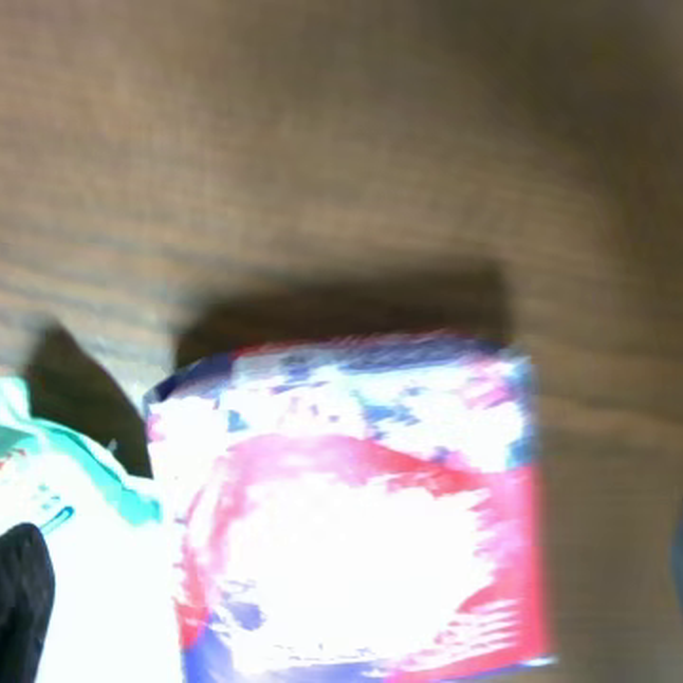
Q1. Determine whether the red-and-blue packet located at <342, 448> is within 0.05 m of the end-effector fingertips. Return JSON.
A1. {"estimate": false}

